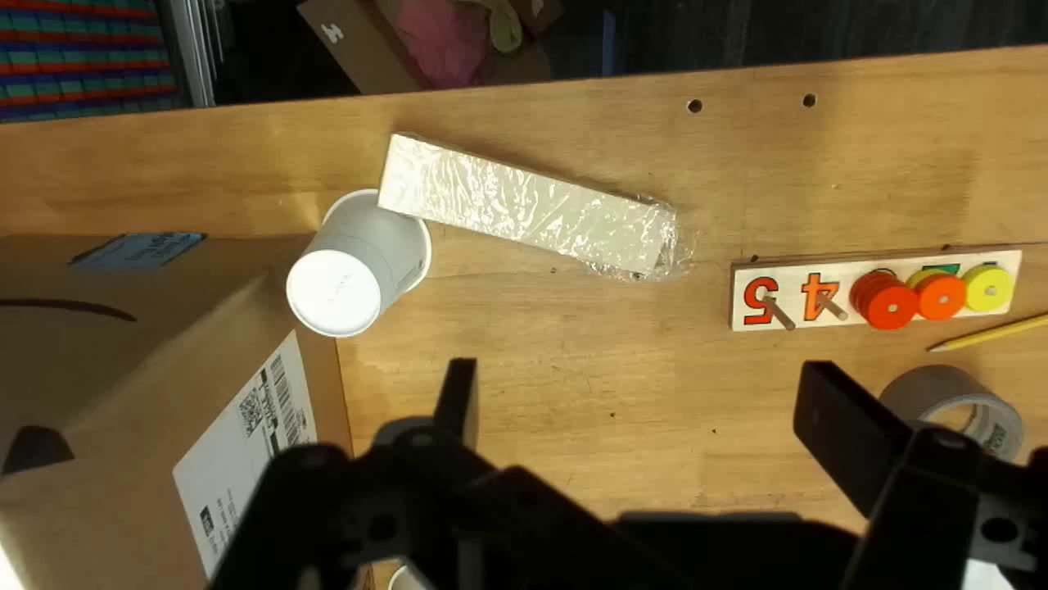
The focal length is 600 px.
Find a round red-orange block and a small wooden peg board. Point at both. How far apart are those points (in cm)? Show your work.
Round red-orange block: at (940, 289), depth ≈ 46.0 cm
Small wooden peg board: at (791, 279), depth ≈ 47.9 cm
Gap in the image plane ≈ 10.6 cm
Depth gap = 47.9 - 46.0 = 1.9 cm
Straight-line distance = sqrt(gap in the image plane^2 + depth gap^2) = sqrt(10.6^2 + 1.9^2) = 10.8 cm
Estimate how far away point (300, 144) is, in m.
0.455
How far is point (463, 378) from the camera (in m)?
0.142
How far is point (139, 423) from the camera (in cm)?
28.7
